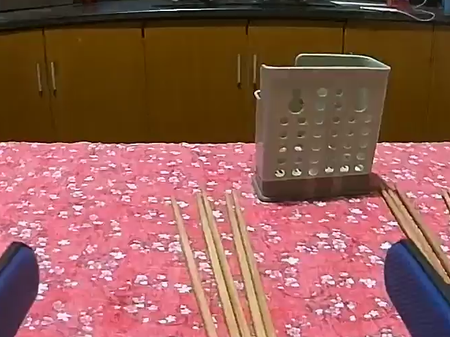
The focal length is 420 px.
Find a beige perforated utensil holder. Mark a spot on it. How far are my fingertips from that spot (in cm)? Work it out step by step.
Where the fingertips would meet: at (212, 239), depth ~ 13.1 cm
Beige perforated utensil holder: at (318, 108), depth ~ 39.3 cm
Forward = object depth - fingertip depth = 39.3 - 13.1 = 26.2 cm
Right of the fingertips ~ 10.1 cm
Down from the fingertips ~ -5.6 cm
Distance = sqrt(forward**2 + right**2 + down**2) = sqrt(26.2**2 + 10.1**2 + (-5.6)**2) = 28.6 cm
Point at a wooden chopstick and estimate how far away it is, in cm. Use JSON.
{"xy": [254, 289], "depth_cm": 28.9}
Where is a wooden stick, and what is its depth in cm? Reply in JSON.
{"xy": [182, 234], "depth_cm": 35.6}
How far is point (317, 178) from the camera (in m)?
0.42
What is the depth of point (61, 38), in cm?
142.0
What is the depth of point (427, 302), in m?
0.09
